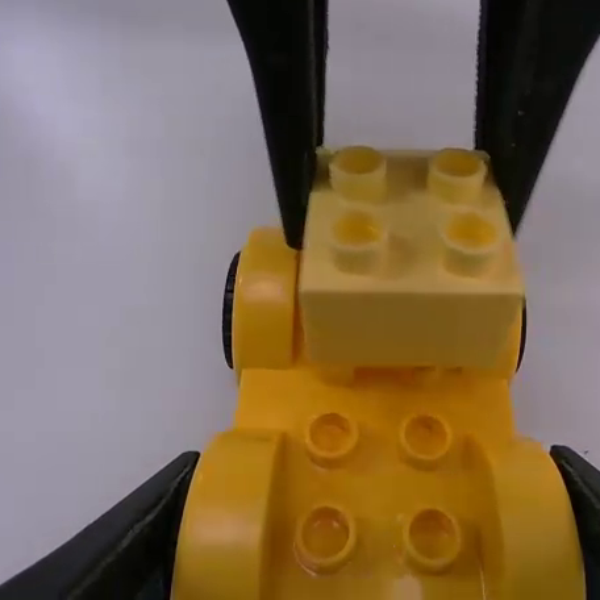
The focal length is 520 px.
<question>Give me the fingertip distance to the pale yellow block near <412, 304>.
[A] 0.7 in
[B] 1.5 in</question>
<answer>B</answer>
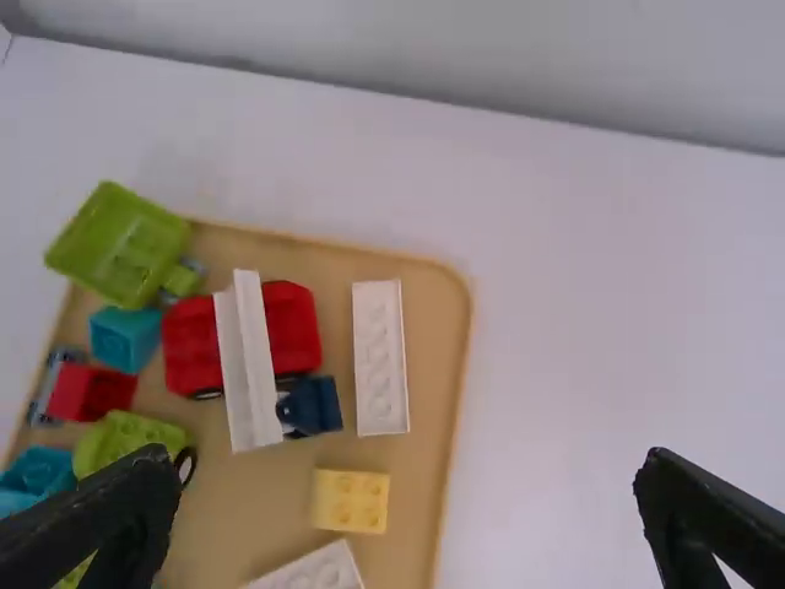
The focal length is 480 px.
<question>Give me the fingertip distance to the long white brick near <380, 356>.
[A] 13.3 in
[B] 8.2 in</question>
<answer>B</answer>
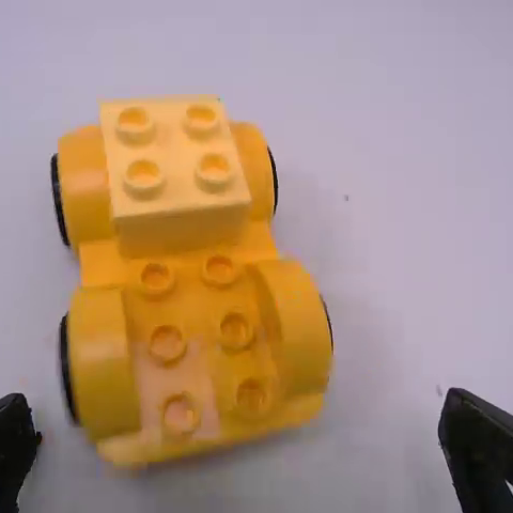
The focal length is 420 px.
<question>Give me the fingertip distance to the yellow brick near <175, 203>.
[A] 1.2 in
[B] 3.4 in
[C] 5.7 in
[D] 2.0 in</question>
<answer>D</answer>
